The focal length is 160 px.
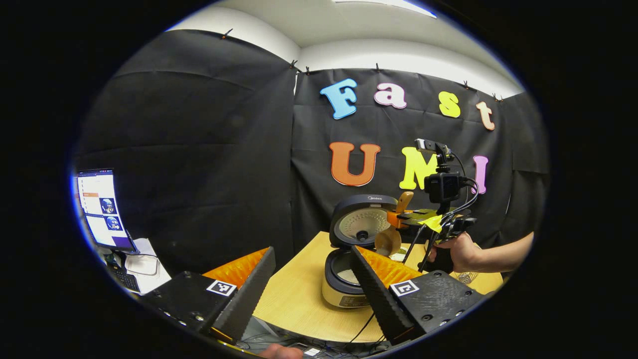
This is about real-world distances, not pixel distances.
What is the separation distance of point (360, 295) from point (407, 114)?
108.7cm

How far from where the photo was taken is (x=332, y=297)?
0.329 metres

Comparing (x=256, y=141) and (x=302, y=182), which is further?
(x=302, y=182)

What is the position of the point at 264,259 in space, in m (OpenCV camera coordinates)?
(-0.046, 0.075, 0.113)

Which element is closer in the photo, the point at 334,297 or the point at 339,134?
the point at 334,297

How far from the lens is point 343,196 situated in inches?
38.14

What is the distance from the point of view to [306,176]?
100.8cm

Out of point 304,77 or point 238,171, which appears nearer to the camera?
point 238,171

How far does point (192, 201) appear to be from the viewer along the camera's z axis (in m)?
0.516

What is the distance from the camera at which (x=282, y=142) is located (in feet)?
3.073

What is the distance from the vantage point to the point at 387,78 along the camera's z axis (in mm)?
823

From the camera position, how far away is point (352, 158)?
3.113 ft

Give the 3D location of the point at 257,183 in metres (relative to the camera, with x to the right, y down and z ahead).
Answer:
(-0.329, 0.017, 0.816)

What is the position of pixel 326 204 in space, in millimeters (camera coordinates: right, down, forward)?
(50, 169, 989)

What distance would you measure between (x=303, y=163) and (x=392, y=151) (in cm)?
56.3

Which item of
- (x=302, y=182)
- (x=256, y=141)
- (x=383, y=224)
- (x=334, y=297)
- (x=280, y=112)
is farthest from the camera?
(x=302, y=182)

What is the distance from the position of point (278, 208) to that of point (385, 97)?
1.073 m

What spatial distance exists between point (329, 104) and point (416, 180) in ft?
2.617

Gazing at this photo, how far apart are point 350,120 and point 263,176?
66.1cm

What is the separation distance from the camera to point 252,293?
7.3 centimetres

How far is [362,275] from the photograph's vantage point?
104mm

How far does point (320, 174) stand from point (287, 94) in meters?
0.647

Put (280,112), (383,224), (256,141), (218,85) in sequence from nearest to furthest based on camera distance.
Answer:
(383,224), (218,85), (256,141), (280,112)
